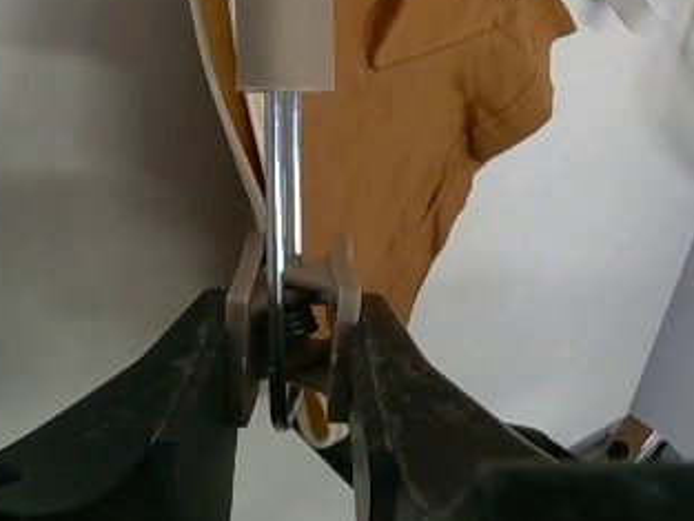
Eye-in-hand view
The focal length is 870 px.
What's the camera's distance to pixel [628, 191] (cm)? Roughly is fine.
56 centimeters
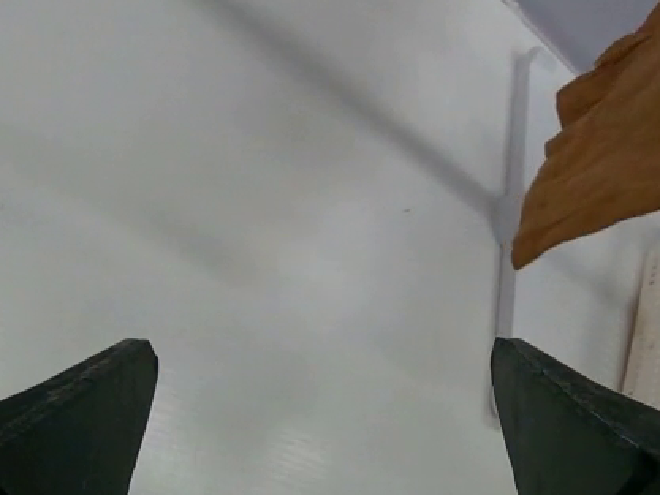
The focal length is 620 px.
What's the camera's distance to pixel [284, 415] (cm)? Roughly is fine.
40 centimeters
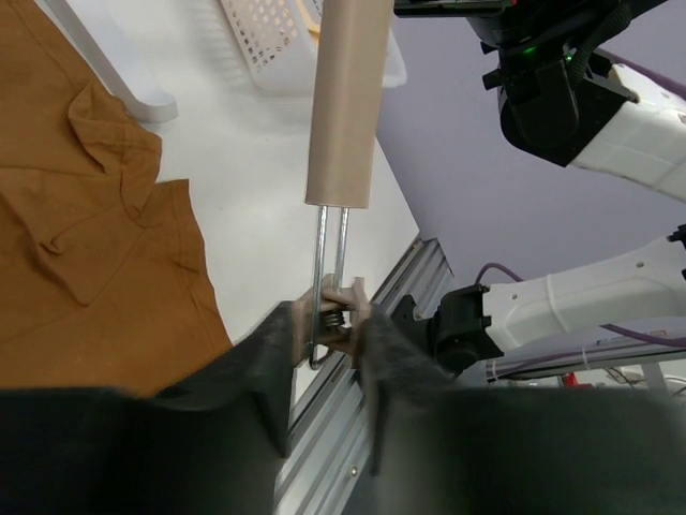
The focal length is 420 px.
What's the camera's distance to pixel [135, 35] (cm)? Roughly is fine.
36 centimeters
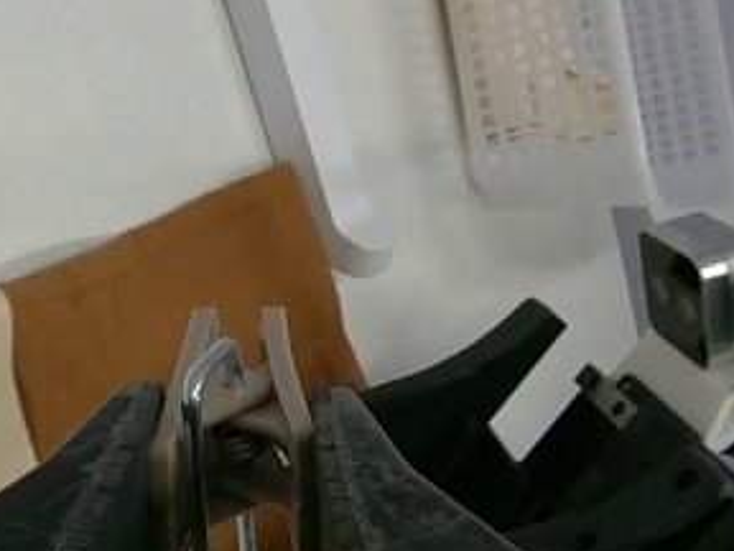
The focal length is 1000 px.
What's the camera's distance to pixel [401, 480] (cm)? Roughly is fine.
10 centimeters
